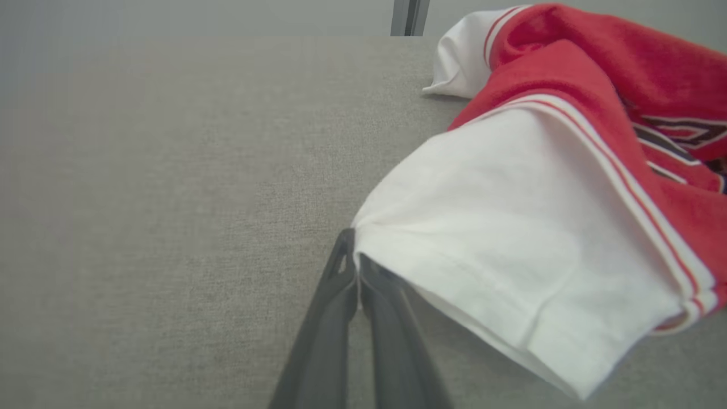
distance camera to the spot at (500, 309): 0.097 meters
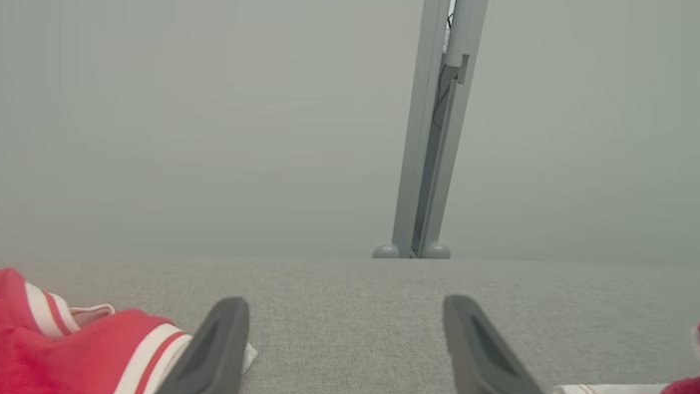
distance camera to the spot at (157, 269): 0.386 meters
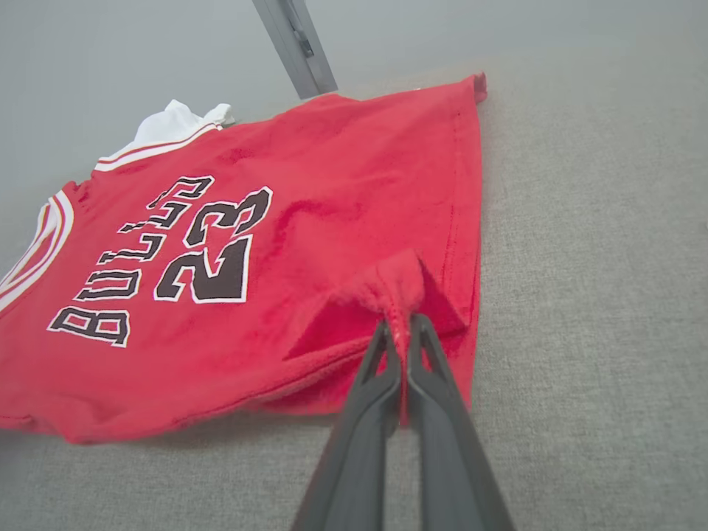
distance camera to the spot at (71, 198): 0.385 meters
